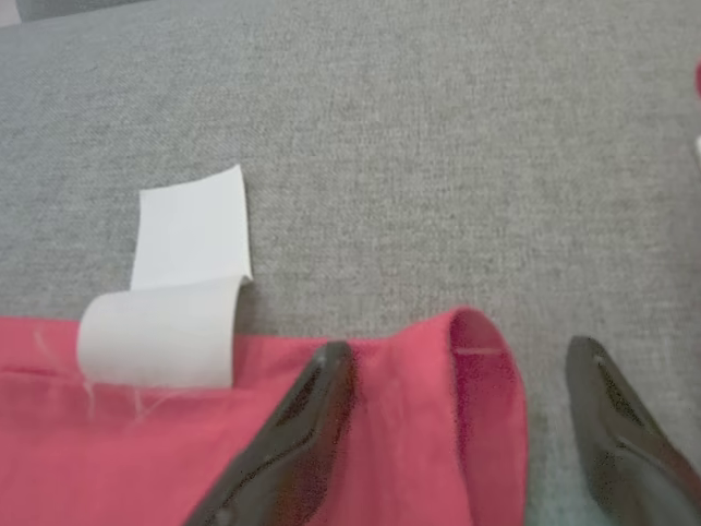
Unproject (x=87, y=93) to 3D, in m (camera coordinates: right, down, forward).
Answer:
(-0.079, -0.051, 0.185)

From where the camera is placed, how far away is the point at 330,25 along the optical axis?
0.181 metres

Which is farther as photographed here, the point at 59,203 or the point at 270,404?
the point at 59,203

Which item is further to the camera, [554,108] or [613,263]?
[554,108]

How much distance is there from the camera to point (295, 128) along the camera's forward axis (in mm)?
149

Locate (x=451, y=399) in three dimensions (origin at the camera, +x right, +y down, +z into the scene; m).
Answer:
(0.016, 0.022, 0.083)

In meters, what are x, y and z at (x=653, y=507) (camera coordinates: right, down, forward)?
(0.040, 0.032, 0.062)

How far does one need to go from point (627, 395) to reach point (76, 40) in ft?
0.714

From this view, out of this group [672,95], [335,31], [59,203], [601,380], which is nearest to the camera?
[601,380]

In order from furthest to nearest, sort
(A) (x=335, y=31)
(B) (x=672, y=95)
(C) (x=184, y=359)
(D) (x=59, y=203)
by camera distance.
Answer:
(A) (x=335, y=31)
(D) (x=59, y=203)
(B) (x=672, y=95)
(C) (x=184, y=359)

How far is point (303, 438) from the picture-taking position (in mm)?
83

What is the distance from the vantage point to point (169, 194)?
0.469 ft

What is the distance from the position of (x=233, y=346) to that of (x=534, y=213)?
0.222 feet

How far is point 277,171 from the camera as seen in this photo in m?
0.140

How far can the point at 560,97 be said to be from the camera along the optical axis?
0.438ft

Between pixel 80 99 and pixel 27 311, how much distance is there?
0.080 metres

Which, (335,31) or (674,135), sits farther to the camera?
(335,31)

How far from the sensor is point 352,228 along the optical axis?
12.3cm

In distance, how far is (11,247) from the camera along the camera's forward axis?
145mm

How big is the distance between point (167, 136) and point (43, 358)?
0.070 m

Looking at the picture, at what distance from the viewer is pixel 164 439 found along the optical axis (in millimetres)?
100

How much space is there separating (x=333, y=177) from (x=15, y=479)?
3.43 inches

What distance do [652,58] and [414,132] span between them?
0.068m
